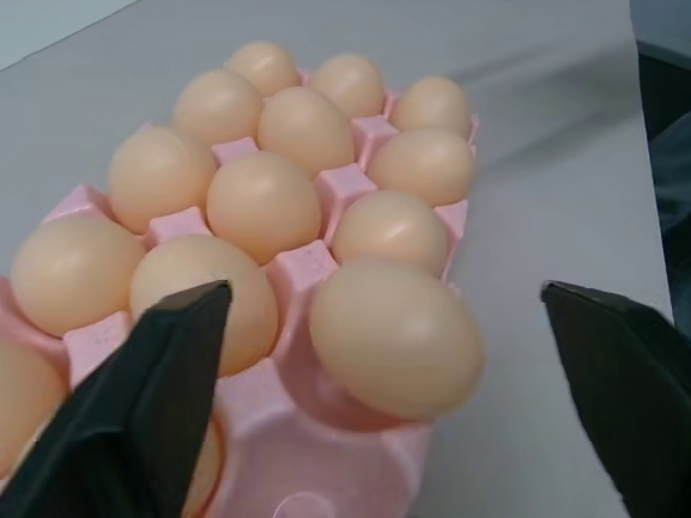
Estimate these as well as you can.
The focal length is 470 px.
[INFO] the corner cup at x=320, y=486 distance from viewpoint: 12.9 centimeters.
[INFO] farther of the surface at x=313, y=84 and the surface at x=246, y=238: The surface at x=313, y=84.
[INFO] depth excess of the surface at x=145, y=231 over the surface at x=654, y=381: 8.9 centimeters.
[INFO] far object the surface at x=205, y=242 vs the surface at x=115, y=209: The surface at x=115, y=209.
